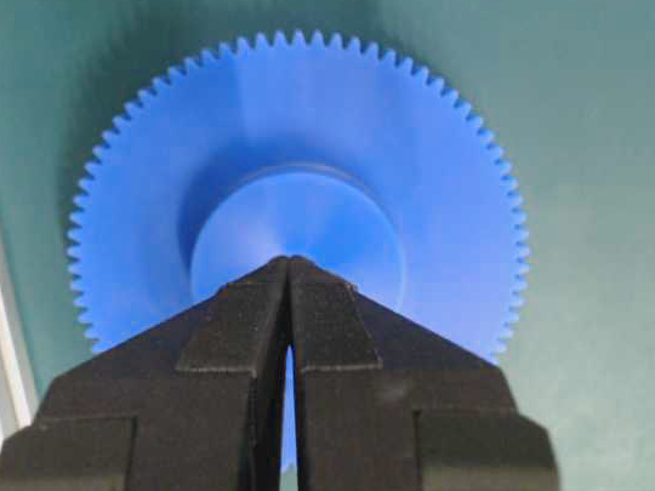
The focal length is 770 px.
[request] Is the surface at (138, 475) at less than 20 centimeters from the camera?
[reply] Yes.
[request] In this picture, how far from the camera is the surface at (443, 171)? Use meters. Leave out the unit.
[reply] 0.217
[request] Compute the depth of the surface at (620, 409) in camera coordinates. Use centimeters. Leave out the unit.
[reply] 25.3
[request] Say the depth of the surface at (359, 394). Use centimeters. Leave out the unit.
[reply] 9.2
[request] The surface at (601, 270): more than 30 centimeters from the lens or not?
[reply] No.
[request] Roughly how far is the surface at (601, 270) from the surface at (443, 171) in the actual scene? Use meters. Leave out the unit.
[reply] 0.064
